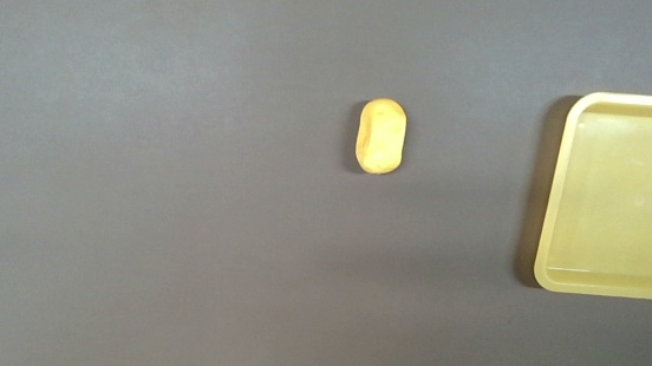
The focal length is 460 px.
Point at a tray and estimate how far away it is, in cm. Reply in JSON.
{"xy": [595, 242], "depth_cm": 61.2}
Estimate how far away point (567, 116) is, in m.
0.56
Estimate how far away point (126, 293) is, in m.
0.66
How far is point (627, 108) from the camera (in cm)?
56.2
